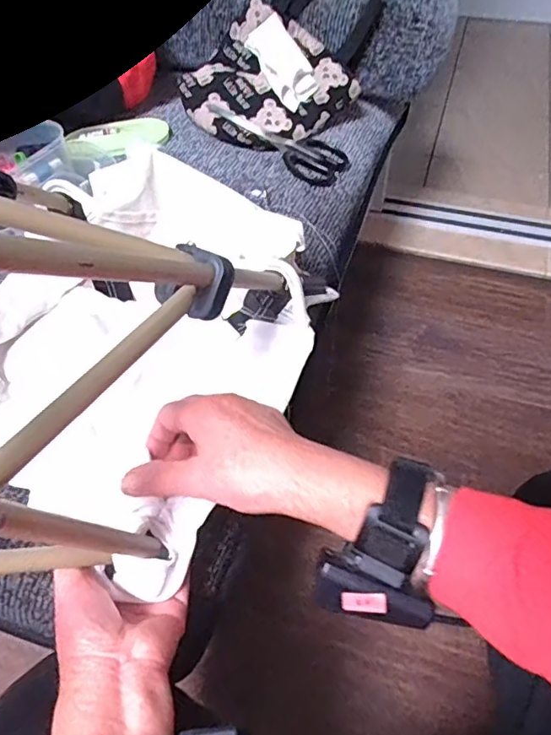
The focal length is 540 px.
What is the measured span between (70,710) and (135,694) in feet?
0.108

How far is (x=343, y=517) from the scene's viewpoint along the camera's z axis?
11.66 inches

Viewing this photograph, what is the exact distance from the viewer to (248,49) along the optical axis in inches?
28.73

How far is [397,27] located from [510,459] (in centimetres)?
65.1

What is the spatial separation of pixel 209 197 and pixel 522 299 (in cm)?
78.3

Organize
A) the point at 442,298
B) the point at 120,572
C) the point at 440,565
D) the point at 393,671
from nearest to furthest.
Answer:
the point at 440,565 → the point at 120,572 → the point at 393,671 → the point at 442,298

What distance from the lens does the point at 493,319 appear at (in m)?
1.022

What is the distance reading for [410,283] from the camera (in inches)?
43.79

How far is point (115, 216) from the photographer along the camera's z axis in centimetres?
47.4

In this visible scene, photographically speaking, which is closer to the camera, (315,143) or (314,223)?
(314,223)

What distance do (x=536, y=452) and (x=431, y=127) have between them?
100.7 cm

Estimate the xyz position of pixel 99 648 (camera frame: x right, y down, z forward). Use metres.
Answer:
(-0.099, 0.158, 0.302)

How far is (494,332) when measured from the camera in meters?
1.008

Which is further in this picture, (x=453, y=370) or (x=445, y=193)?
(x=445, y=193)

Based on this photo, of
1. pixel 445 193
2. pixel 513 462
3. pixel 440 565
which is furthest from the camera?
pixel 445 193

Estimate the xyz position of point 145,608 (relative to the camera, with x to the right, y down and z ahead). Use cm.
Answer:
(-8.8, 16.3, 36.3)

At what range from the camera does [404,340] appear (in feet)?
3.331

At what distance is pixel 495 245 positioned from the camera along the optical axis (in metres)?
1.123

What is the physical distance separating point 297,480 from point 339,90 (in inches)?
23.59

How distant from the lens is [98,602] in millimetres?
328

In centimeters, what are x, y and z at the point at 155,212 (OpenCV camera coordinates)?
(-11.4, -14.8, 50.3)

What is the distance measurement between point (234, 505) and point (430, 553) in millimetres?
112

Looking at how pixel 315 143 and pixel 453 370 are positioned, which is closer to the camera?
pixel 315 143
